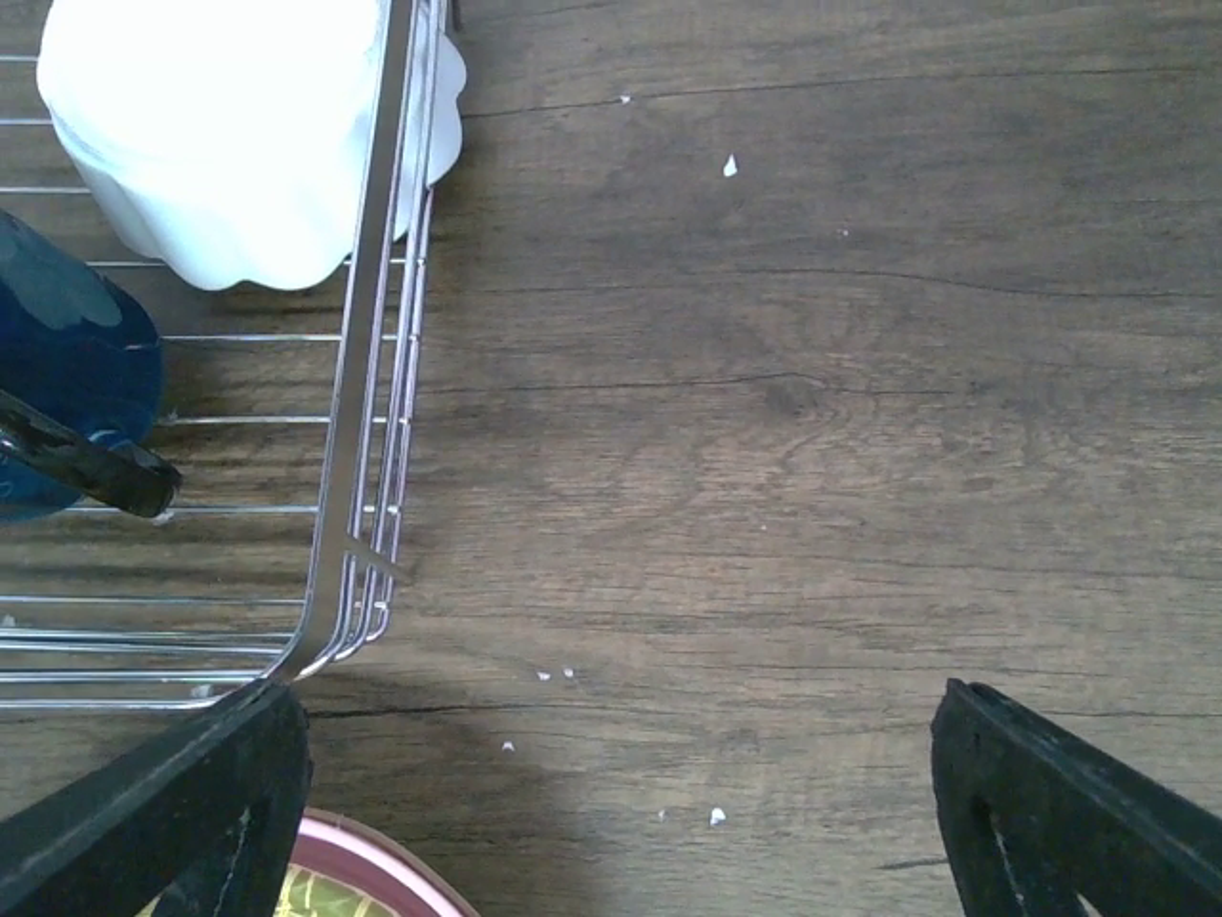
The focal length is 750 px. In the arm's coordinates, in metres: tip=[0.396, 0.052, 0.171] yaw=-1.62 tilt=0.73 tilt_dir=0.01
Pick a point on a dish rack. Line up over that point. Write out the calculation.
Dish rack: pixel (125, 612)
Spot straight below the gripper: (642, 700)
Error right in the image ≈ -0.183 m
Error up in the image ≈ 0.027 m
Image right, in the arm's axes = (cos(yaw), sin(yaw)) = (cos(-1.62), sin(-1.62)) = (-0.049, -0.999)
Image up, in the arm's axes = (-sin(yaw), cos(yaw)) = (0.999, -0.049)
Move = error right · image right + error up · image up = -0.183 · (-0.049, -0.999) + 0.027 · (0.999, -0.049) = (0.036, 0.181) m
Target = tip + move = (0.396, 0.052) + (0.036, 0.181) = (0.432, 0.233) m
Length of the move = √(0.036² + 0.181²) = 0.185 m
Lined up before the move (within 0.02 m)? 0.185 ≥ 0.02, so no
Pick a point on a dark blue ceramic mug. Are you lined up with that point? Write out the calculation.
Dark blue ceramic mug: pixel (83, 373)
Spot straight below the gripper: (642, 700)
Error right in the image ≈ -0.162 m
Error up in the image ≈ 0.090 m
Image right, in the arm's axes = (cos(yaw), sin(yaw)) = (cos(-1.62), sin(-1.62)) = (-0.049, -0.999)
Image up, in the arm's axes = (-sin(yaw), cos(yaw)) = (0.999, -0.049)
Move = error right · image right + error up · image up = -0.162 · (-0.049, -0.999) + 0.090 · (0.999, -0.049) = (0.098, 0.157) m
Target = tip + move = (0.396, 0.052) + (0.098, 0.157) = (0.494, 0.209) m
Length of the move = √(0.098² + 0.157²) = 0.185 m
Lined up (within 0.02 m)? 0.185 ≥ 0.02, so no
